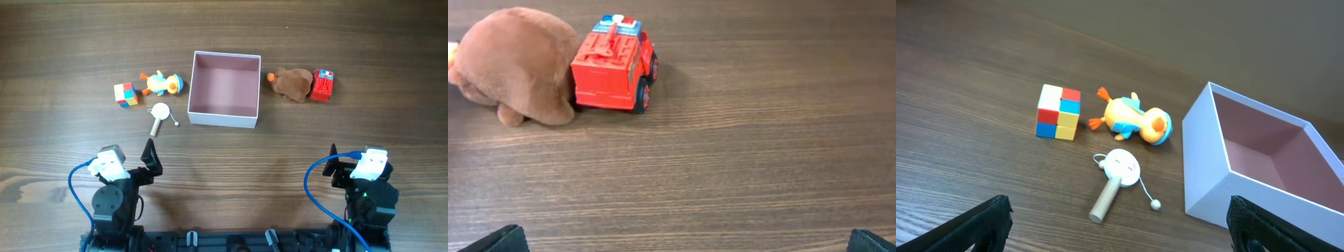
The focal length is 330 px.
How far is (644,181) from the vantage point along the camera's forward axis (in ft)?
0.875

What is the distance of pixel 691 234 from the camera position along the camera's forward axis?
0.778 feet

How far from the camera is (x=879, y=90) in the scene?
0.348m

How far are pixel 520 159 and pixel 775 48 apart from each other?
306 millimetres

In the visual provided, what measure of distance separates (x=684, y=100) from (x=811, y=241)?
0.562 ft

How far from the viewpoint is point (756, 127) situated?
0.309 m

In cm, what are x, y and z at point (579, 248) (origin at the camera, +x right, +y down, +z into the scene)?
(-6.3, 8.4, 22.9)

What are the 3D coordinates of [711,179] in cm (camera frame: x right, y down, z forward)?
(3.2, 4.4, 26.9)

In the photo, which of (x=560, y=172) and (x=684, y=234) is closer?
(x=684, y=234)

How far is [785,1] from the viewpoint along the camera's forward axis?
0.483 m

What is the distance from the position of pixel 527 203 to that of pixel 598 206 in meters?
0.053

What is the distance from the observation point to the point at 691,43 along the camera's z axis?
401mm

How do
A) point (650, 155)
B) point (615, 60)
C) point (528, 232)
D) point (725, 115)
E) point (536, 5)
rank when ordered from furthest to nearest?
1. point (536, 5)
2. point (725, 115)
3. point (650, 155)
4. point (615, 60)
5. point (528, 232)

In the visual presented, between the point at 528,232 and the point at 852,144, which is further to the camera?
the point at 852,144

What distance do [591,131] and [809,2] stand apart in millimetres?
384

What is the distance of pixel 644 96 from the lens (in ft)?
1.001

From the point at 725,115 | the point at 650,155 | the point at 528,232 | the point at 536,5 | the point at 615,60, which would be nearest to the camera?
the point at 528,232

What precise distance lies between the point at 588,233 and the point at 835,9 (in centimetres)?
45.5

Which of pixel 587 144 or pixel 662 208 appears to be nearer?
pixel 662 208

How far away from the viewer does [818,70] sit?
1.218 feet

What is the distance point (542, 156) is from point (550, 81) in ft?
0.208

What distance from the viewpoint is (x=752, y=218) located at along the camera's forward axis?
0.246m

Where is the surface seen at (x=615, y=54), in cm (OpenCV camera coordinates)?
(-4.5, -5.8, 26.7)
